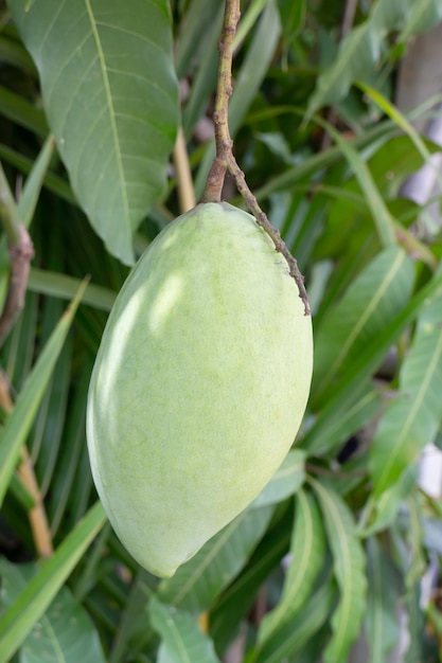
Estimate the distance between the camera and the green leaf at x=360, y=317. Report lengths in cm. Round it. ~63 cm
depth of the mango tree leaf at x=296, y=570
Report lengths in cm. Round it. ~64 cm
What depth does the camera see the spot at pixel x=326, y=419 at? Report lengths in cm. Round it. ~66 cm
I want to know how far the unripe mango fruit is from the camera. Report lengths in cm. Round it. ~35 cm
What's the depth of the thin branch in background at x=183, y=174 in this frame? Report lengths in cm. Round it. ~67 cm
